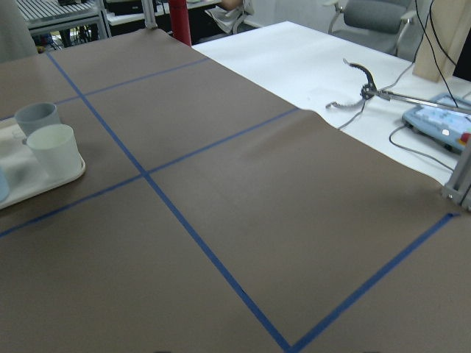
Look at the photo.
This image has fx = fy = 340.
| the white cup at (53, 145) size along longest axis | 10 centimetres |
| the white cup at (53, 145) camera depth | 62 centimetres |
